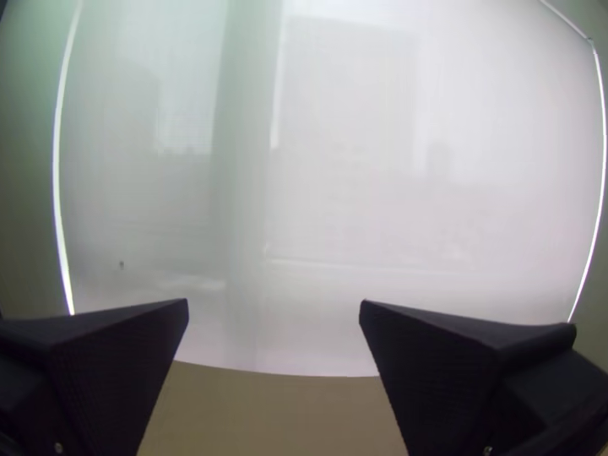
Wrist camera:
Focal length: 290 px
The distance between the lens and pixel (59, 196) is 23.5 in.
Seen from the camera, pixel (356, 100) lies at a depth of 23.2 in.
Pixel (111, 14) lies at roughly 19.4 in from the camera.
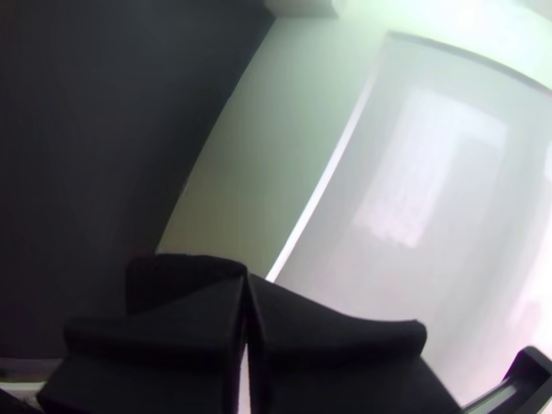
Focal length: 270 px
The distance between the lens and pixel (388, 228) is 23.9 in.
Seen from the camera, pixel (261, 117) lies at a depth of 35.6 in.
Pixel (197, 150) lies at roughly 40.8 in from the camera.
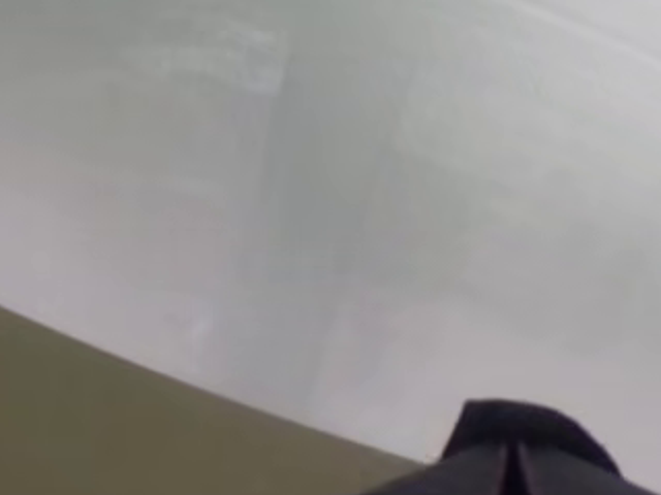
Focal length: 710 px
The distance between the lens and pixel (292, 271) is 18.6 in.
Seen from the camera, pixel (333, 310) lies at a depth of 19.0 in.
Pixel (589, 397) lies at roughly 18.5 in from the camera.
